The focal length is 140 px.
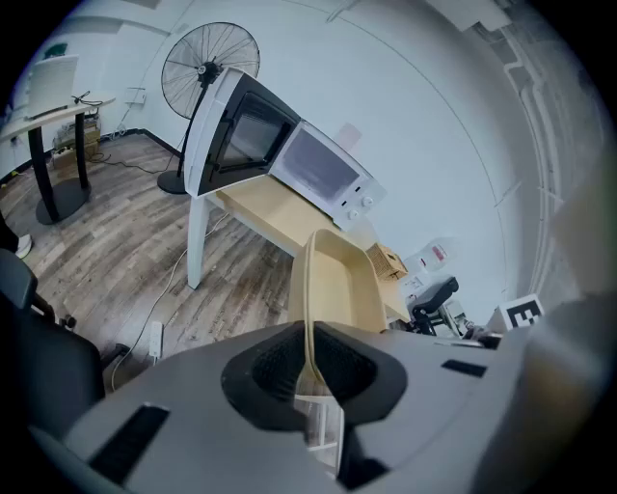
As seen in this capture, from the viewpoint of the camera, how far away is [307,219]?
52.8 centimetres

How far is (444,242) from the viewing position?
1.38m

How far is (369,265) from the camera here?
0.20 meters

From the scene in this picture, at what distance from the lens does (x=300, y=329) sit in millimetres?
99

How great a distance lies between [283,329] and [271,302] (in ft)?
3.57

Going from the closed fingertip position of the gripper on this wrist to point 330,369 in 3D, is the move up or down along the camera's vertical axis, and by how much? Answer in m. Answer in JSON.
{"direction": "down", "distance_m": 0.030}

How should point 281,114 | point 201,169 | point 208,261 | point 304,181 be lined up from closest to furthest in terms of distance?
point 201,169 → point 281,114 → point 304,181 → point 208,261

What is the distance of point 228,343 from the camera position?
0.07 meters

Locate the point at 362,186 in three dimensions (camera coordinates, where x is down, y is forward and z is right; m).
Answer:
(-0.253, 0.549, 0.221)

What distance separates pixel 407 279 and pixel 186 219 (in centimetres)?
235.2

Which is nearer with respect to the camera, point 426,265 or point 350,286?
point 350,286

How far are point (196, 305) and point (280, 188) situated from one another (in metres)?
0.83

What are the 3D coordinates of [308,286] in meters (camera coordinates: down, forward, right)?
(0.032, 0.122, 0.000)

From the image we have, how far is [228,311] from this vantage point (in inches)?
33.04

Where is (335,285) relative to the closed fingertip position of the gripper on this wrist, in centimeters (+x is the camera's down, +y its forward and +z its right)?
(-0.5, 7.6, 2.6)

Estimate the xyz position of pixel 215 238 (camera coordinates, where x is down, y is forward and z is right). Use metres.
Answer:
(-0.081, 1.090, -0.776)

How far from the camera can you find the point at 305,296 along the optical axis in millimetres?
119

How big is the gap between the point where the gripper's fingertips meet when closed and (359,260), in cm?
11.8

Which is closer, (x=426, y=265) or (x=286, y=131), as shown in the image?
(x=286, y=131)

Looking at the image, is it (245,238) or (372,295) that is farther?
(245,238)

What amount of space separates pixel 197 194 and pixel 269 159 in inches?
12.60

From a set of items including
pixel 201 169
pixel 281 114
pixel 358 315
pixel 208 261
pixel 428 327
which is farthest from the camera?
pixel 428 327

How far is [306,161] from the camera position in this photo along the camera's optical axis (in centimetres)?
52.6

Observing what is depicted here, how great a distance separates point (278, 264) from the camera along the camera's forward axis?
4.492 ft

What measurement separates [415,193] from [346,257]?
1.53m

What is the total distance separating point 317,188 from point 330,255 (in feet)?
1.53

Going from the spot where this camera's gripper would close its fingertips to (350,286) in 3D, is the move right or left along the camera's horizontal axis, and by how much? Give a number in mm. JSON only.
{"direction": "right", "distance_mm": 51}
